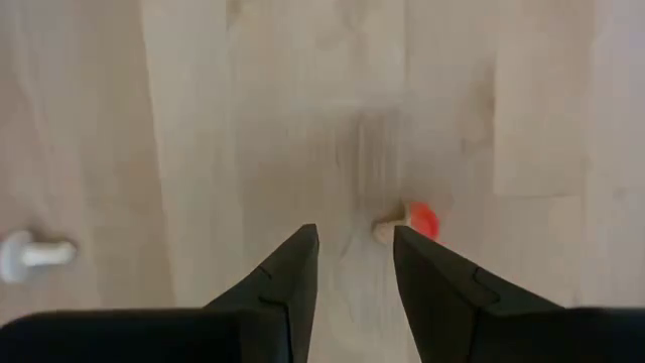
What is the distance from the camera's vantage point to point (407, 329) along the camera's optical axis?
0.629ft

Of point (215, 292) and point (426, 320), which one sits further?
point (215, 292)

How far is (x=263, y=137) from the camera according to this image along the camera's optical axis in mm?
180

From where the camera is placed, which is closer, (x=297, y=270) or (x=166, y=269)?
(x=297, y=270)

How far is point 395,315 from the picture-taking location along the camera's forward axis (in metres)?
0.191

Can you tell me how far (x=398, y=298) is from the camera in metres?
0.189

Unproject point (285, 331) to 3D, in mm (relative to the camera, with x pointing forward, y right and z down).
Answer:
(61, -7, 28)

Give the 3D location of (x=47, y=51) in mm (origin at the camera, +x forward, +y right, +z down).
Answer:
(179, -153, -73)

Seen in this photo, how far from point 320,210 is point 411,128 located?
0.067 meters

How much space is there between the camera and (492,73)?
0.169 metres

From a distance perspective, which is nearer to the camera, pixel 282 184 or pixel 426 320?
pixel 426 320

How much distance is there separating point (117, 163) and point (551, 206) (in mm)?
245

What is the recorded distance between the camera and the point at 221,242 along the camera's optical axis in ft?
0.623

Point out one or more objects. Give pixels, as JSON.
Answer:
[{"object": "red-and-white mushroom", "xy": [413, 219]}]

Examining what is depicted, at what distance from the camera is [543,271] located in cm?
18.3

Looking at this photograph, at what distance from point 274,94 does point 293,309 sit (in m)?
0.133

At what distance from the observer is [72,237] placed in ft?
0.637

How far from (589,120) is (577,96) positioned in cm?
1.4
